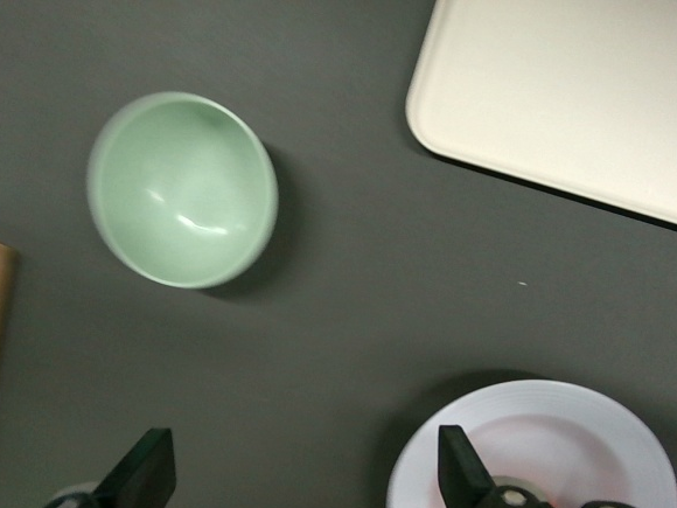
Which side would I find the plate at (559, 437) on relative to my fingers, left or right? Tell me briefly. Right for the plate at (559, 437).
Check: the green bowl at (183, 192) lies to the left of the end effector? (Y/N) Y.
Distance the end effector must still advance to come level with the plate at (559, 437)? Tell me briefly. 19.5 centimetres forward.
Find the depth of the green bowl at (183, 192). Tell me briefly. Looks like 37.1 centimetres.
